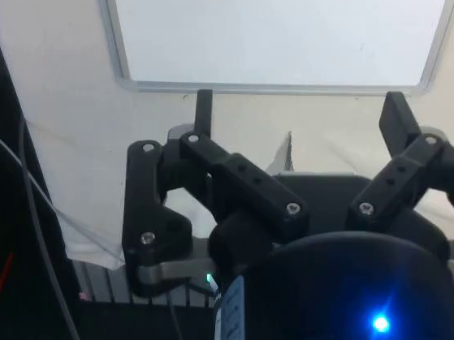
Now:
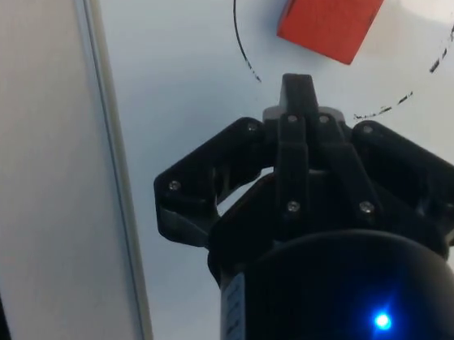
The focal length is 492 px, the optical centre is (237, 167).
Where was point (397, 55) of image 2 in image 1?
out of view
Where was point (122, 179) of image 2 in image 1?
out of view
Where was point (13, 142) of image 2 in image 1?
out of view
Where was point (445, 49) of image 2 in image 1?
out of view
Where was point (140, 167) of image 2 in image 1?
out of view
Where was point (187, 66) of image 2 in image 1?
out of view
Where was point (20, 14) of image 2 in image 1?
out of view
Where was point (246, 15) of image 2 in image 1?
out of view
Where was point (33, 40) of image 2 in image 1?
out of view
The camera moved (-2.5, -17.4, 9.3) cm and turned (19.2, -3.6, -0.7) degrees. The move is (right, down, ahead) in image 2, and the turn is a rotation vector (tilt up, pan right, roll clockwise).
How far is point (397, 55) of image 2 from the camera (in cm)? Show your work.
In image 1: out of view, so can't triangulate
Estimated depth: about 35.2 cm
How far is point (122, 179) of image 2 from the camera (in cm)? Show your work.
In image 1: out of view, so can't triangulate
Estimated depth: about 42.2 cm
